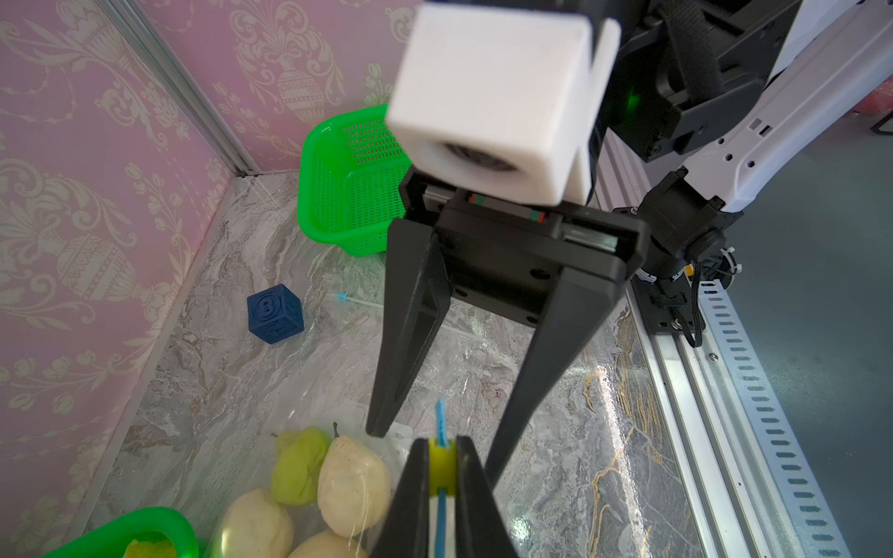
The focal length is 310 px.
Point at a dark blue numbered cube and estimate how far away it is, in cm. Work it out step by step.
Position in the image: (274, 307)
Edges: (264, 291), (284, 338)
Apparent size = √((284 − 264)² + (338 − 291)²) = 51 px
Real size ≈ 7.2 cm
Distance from the camera = focal length × real size / apparent size = 310 × 7.2 / 51 = 43.8 cm
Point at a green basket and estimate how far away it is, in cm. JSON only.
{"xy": [355, 161], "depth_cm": 61.3}
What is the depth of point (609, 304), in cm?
10.6
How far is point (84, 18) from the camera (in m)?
0.44
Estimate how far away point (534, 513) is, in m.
0.34
